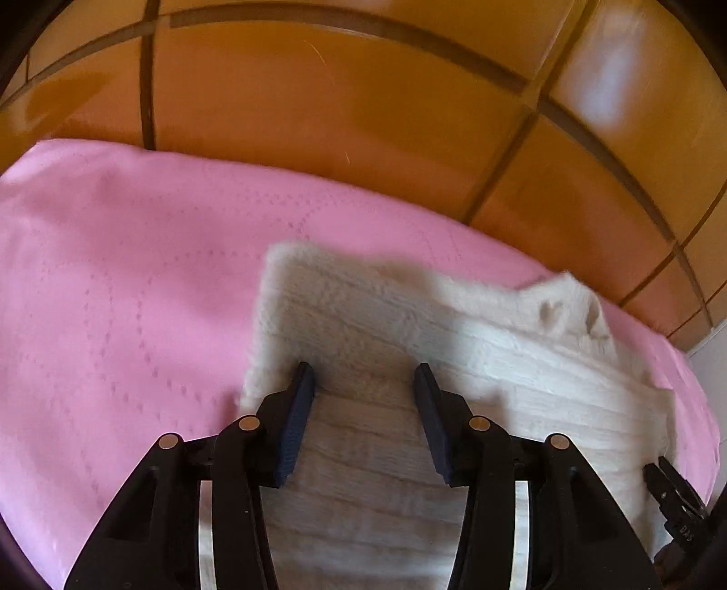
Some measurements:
Where along the depth axis is point x=392, y=540, counting from the camera?
Options: 12.8cm | 19.7cm | 5.4cm | 8.4cm
Answer:
8.4cm
Estimate how far point x=348, y=71 lies from point x=392, y=540 in the physical scene.
Options: 13.5cm | 28.8cm
Answer:
28.8cm
hey which is further back, point x=592, y=287 or point x=348, y=71
Options: point x=592, y=287 | point x=348, y=71
Answer:
point x=592, y=287
Out of point x=532, y=272 and point x=353, y=417, which is closer in?
Options: point x=532, y=272 | point x=353, y=417
Answer:
point x=353, y=417
distance camera point x=475, y=354
Options: 14.3cm | 8.8cm
Answer:
14.3cm
Say the depth of point x=372, y=467.
Options: 46.2cm | 10.2cm | 21.7cm | 98.5cm
Answer:
10.2cm
I need the actual distance from point x=372, y=467 to point x=475, y=354, not the on-screen one.
Options: 36.7cm | 77.7cm | 8.2cm | 17.3cm
Answer:
8.2cm
